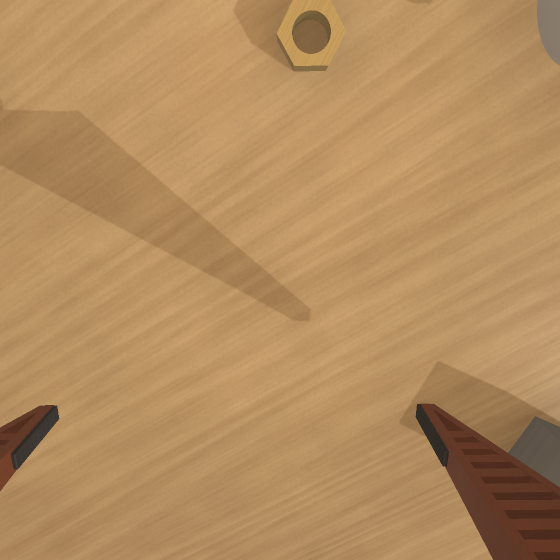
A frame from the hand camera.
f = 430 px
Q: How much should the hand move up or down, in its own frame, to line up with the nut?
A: 10.9 centimeters up
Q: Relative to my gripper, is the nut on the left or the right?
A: right
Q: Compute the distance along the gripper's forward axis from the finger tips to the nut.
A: 1.8 centimeters
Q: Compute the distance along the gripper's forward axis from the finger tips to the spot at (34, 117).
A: 2.7 centimeters
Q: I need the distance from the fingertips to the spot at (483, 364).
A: 8.8 centimeters
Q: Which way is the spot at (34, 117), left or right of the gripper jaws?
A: left
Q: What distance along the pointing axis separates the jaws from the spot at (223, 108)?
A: 2.5 centimeters
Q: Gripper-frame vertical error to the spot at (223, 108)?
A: 8.6 centimeters up
